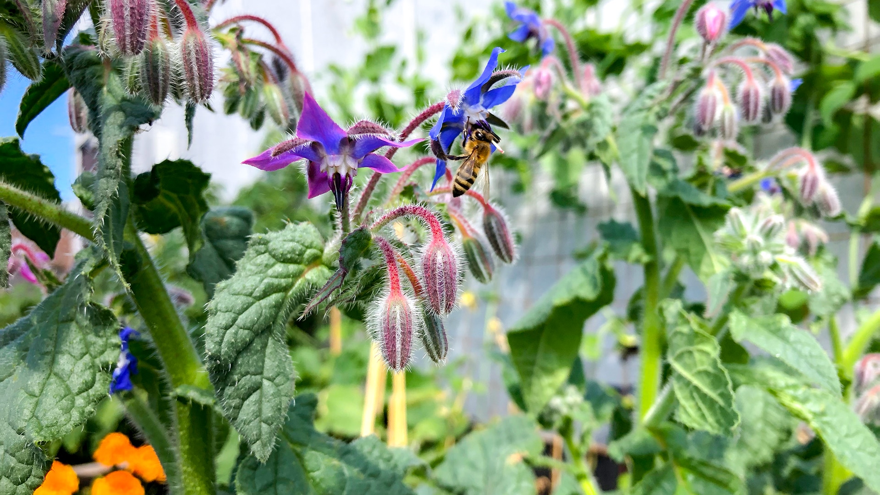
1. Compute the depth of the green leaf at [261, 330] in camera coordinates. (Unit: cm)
11.2 centimetres
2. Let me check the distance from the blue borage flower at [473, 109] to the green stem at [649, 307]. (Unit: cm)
10.1 centimetres
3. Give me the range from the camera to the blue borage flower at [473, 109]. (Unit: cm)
12.1 centimetres
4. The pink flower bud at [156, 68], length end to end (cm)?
1.3 centimetres
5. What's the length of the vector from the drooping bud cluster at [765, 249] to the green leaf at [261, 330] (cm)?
11.3 centimetres
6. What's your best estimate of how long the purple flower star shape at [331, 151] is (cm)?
2.6 centimetres
